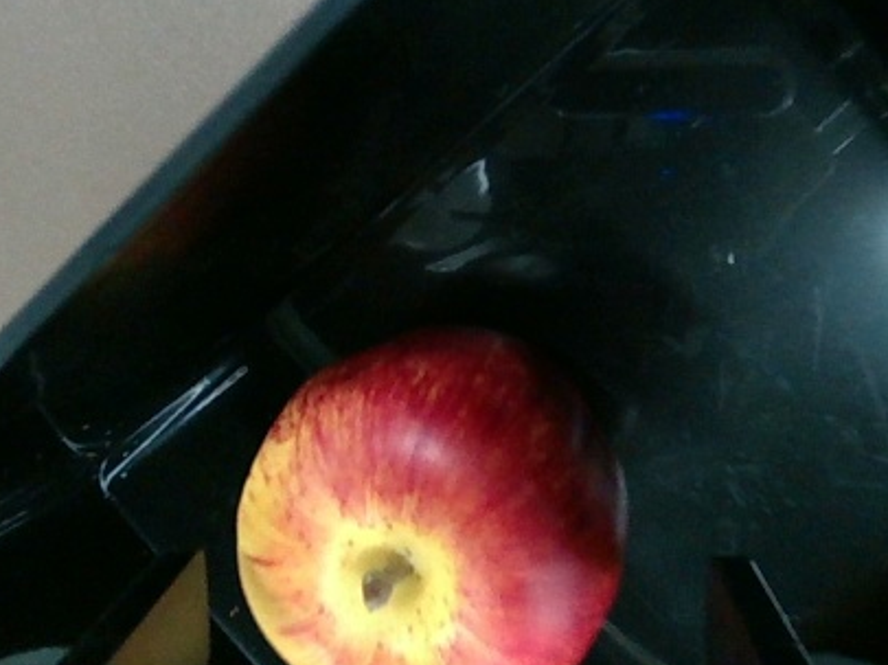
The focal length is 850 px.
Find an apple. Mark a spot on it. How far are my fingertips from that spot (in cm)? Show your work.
Where the fingertips would meet: pixel (455, 603), depth ≈ 16.4 cm
Apple: pixel (430, 503), depth ≈ 13.9 cm
Ahead = object depth - fingertip depth = 13.9 - 16.4 = -2.5 cm
Right of the fingertips ≈ -0.2 cm
Down from the fingertips ≈ -2.6 cm
Straight-line distance = sqrt(ahead^2 + right^2 + down^2) = sqrt((-2.5)^2 + (-0.2)^2 + (-2.6)^2) = 3.6 cm
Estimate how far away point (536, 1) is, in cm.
14.2
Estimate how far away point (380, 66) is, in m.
0.111
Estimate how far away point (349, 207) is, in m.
0.180
